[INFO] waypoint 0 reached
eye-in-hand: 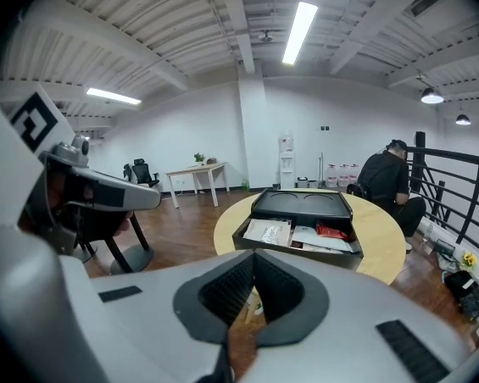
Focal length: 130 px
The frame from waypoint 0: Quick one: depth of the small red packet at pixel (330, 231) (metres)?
about 0.23 m
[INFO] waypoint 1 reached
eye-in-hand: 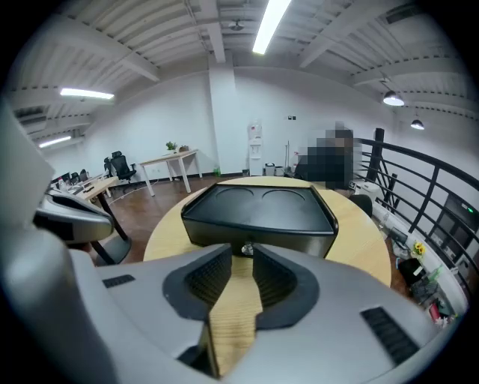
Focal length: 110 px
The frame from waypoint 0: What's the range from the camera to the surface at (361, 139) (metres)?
about 2.14 m
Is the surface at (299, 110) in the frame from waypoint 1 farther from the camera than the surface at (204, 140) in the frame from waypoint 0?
no
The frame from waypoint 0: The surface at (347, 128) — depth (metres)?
about 2.17 m
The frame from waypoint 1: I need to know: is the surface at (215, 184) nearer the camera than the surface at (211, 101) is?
yes
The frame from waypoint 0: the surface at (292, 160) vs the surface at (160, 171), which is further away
the surface at (160, 171)
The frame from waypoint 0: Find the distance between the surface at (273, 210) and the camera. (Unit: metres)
about 0.30 m
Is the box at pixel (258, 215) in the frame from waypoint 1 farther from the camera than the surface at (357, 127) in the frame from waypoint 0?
no
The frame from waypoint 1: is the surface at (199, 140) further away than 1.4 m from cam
yes
